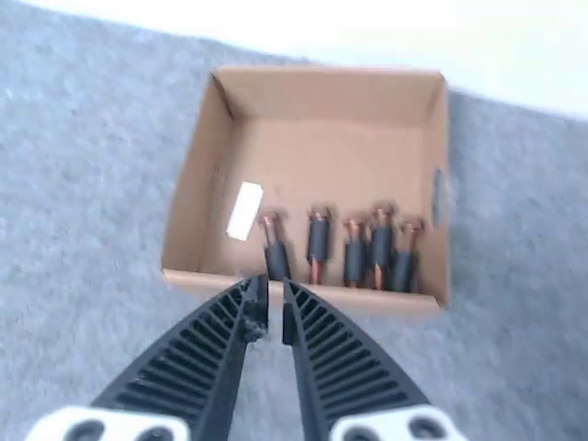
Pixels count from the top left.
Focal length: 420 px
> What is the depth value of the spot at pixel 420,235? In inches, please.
It's 13.1 in away.
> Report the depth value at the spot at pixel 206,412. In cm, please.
Estimated at 8.1 cm.
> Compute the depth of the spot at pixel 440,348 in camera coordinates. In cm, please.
Depth: 30.8 cm.
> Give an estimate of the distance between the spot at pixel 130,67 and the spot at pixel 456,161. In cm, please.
Roughly 32.8 cm in a straight line.
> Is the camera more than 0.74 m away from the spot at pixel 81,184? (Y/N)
N
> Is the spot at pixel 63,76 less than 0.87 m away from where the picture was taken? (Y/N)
Y
